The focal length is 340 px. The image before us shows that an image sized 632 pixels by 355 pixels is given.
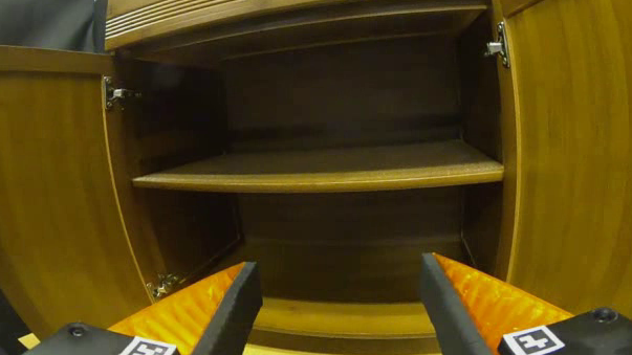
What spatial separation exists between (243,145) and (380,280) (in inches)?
18.28

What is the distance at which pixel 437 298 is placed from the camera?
0.12m

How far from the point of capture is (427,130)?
66.1 centimetres

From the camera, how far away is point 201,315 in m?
0.11

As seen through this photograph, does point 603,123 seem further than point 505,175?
No

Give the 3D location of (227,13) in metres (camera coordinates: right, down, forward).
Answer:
(-0.103, -0.207, 0.329)

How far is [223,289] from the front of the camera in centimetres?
13.4

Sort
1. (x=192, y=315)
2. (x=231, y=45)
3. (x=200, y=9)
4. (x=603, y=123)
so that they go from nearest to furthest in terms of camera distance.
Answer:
(x=192, y=315), (x=603, y=123), (x=200, y=9), (x=231, y=45)

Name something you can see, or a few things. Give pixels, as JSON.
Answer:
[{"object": "shelf", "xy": [327, 168]}]

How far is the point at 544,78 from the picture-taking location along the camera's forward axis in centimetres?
23.4

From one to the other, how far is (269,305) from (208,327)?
1.900 ft

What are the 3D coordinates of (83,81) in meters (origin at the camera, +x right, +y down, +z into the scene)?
(-0.333, -0.136, 0.373)

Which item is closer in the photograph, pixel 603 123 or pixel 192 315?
pixel 192 315

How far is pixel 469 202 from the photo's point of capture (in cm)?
64.0

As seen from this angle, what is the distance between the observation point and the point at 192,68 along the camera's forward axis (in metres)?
0.62

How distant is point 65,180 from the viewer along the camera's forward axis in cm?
36.4

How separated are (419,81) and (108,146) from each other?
23.17 inches

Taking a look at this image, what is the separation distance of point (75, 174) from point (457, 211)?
77.4 centimetres
